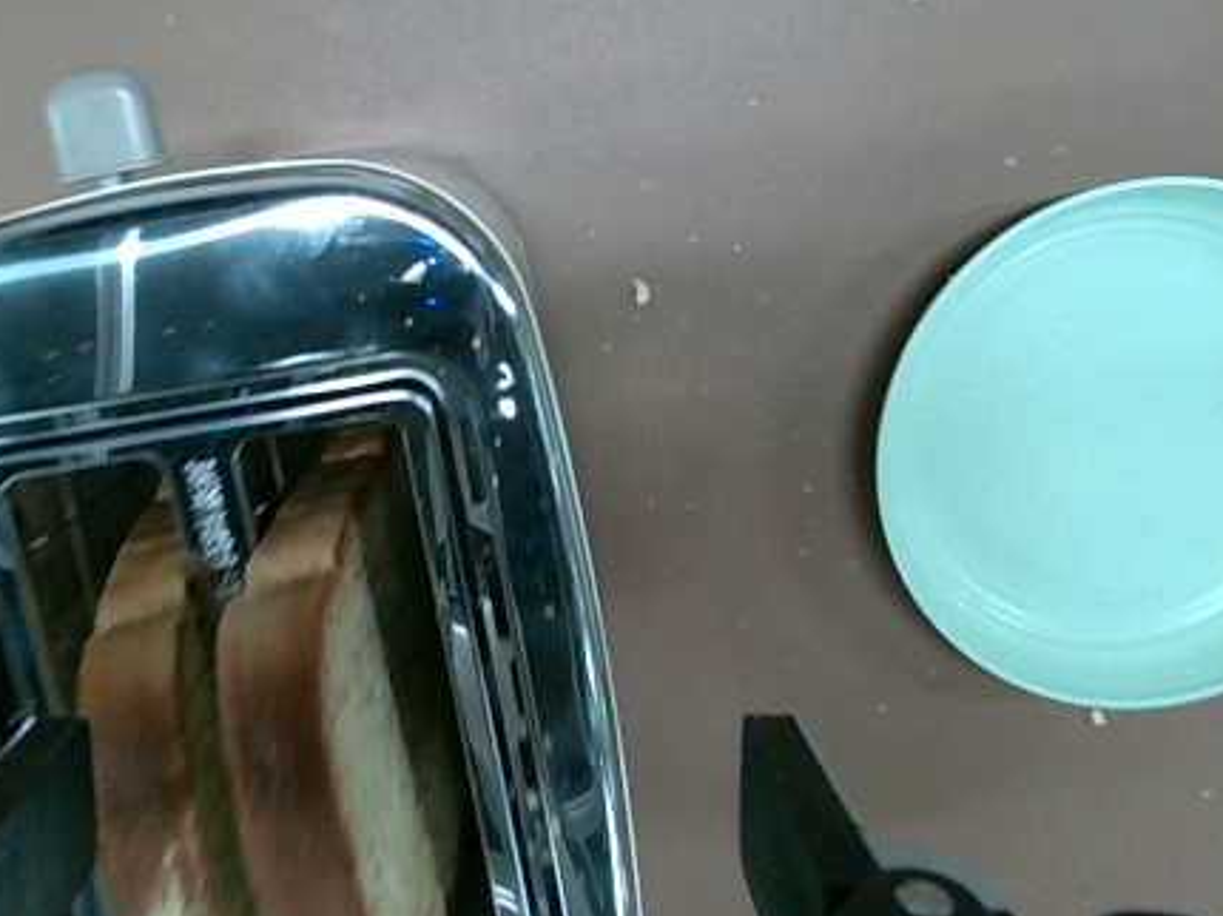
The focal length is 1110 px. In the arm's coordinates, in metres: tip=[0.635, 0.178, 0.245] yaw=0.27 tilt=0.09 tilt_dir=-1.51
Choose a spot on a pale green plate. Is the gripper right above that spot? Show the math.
Pale green plate: at (1136, 430)
Where the gripper would land: (448, 549)
Error right in the picture: about 0.249 m
Error up in the picture: about -0.030 m (measured parallel to the ground, though from here the point appears above the landing spot)
Picture right, in the arm's axes = (cos(yaw), sin(yaw)) = (cos(0.27), sin(0.27)) = (0.964, 0.267)
Picture up, in the arm's axes = (-sin(yaw), cos(yaw)) = (-0.267, 0.964)
Move = error right * picture right + error up * picture up = 0.249 * (0.964, 0.267) + (-0.030) * (-0.267, 0.964) = (0.248, 0.038) m
Target = tip + move = (0.635, 0.178) + (0.248, 0.038) = (0.883, 0.216) m
Distance to move = sqrt(0.248^2 + 0.038^2) = 0.251 m
Lined up (within 0.02 m)? 0.251 >= 0.02, so no
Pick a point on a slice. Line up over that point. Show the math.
Slice: at (339, 715)
Where the gripper would land: (448, 549)
Error right in the picture: about -0.020 m
Error up in the picture: about -0.019 m
Picture right, in the arm's axes = (cos(yaw), sin(yaw)) = (cos(0.27), sin(0.27)) = (0.964, 0.267)
Picture up, in the arm's axes = (-sin(yaw), cos(yaw)) = (-0.267, 0.964)
Move = error right * picture right + error up * picture up = -0.020 * (0.964, 0.267) + (-0.019) * (-0.267, 0.964) = (-0.014, -0.024) m
Target = tip + move = (0.635, 0.178) + (-0.014, -0.024) = (0.621, 0.154) m
Distance to move = sqrt((-0.014)^2 + (-0.024)^2) = 0.028 m
Lined up before the move (within 0.02 m)? 0.028 >= 0.02, so no
